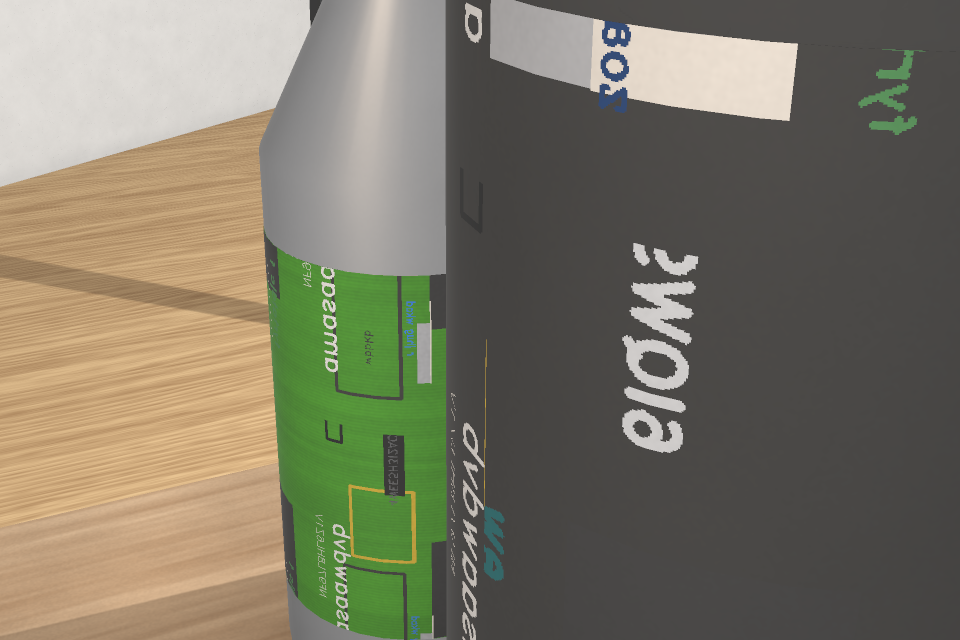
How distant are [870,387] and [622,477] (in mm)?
26

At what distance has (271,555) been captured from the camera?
1.000ft

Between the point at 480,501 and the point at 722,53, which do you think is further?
the point at 480,501

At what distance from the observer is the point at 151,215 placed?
309.6 cm

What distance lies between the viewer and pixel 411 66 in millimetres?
216

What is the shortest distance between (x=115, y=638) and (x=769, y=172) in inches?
8.38

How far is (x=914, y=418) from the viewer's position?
11.5 centimetres

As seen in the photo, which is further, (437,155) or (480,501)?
(437,155)

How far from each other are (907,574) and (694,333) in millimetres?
32

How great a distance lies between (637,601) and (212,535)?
0.654ft

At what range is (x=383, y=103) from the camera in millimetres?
216

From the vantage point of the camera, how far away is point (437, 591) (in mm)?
249

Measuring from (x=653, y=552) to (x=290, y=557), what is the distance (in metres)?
0.149

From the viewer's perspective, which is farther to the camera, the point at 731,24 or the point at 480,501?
the point at 480,501

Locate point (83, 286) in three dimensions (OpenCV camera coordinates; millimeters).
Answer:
(-832, -70, 2695)

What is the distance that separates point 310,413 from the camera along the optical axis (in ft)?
0.787

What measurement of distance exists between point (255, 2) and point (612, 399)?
387.6cm

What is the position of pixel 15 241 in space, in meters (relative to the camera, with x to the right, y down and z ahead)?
(-1.060, -0.179, 2.929)

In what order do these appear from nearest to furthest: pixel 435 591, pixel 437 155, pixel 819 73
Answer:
pixel 819 73, pixel 437 155, pixel 435 591

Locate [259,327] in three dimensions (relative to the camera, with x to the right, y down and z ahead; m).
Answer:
(-0.432, 0.015, 2.516)

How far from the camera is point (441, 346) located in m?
0.228

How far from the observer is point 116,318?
8.363ft

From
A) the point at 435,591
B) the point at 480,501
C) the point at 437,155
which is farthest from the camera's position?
the point at 435,591
